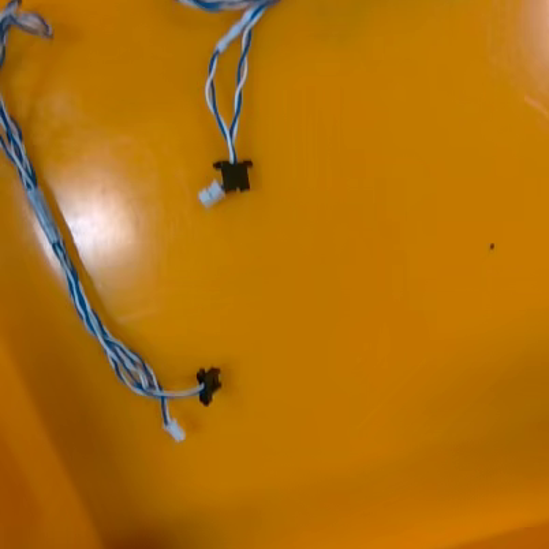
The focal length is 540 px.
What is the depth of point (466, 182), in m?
0.19
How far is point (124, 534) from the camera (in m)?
0.23
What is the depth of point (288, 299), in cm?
19.9
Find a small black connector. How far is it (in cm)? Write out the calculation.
Position in the image: (210, 381)
Edge pixels: (208, 370), (208, 404)
Apparent size = 404 - 370 = 34 px
Physical size ~ 1.3 cm
Distance = focal length * physical size / apparent size = 540 * 1.3 / 34 = 20.6 cm
